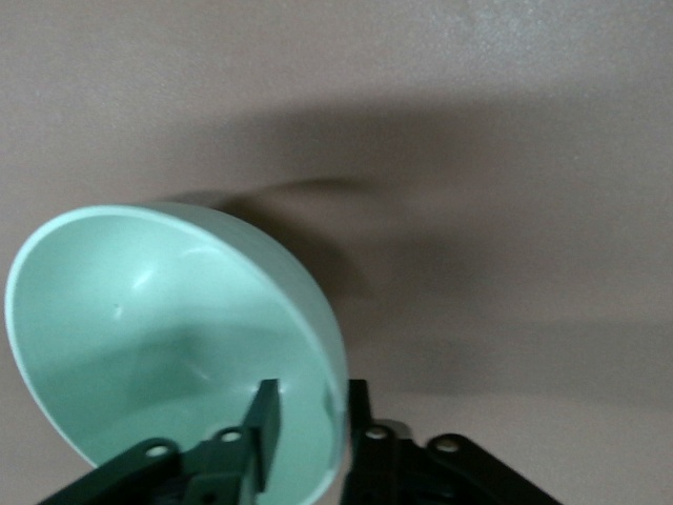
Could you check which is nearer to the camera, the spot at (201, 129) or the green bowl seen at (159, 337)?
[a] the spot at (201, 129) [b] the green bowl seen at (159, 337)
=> a
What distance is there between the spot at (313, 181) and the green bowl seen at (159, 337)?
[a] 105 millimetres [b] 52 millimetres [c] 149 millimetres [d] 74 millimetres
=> a
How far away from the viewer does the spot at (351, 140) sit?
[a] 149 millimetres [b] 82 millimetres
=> a
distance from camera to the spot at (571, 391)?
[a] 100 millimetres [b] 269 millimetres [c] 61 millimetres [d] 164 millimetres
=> d
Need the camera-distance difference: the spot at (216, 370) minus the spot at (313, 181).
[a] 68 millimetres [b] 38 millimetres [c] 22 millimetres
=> b
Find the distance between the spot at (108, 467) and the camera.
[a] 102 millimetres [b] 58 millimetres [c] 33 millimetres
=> a
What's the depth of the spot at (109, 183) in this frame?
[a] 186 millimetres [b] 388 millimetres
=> a
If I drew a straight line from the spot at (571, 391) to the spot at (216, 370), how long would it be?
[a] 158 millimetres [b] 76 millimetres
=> a
